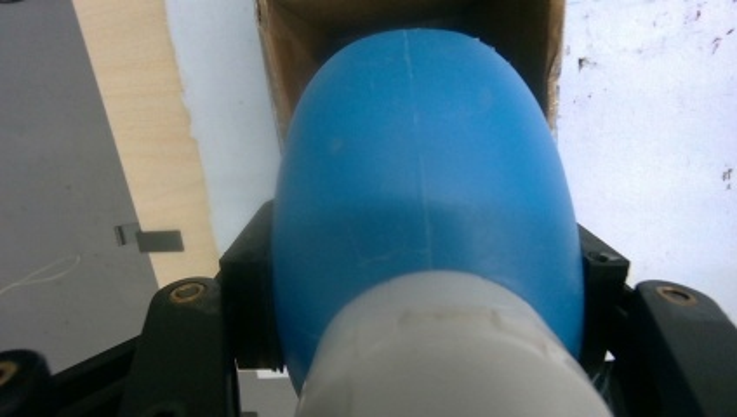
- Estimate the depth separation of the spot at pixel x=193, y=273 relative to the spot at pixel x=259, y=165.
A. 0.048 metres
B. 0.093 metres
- A
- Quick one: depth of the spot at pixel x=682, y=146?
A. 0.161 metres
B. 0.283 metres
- B
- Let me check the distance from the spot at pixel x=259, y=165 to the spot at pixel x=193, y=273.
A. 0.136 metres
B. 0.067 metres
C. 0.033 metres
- A
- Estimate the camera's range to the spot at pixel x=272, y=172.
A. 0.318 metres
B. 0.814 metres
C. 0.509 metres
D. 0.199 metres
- A
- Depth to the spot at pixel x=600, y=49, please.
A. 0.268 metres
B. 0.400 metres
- A
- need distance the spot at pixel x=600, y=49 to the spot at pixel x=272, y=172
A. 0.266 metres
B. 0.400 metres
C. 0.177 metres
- A
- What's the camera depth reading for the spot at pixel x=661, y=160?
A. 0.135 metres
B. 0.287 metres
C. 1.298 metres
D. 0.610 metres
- B
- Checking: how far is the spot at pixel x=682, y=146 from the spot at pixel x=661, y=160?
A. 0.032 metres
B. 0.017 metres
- B
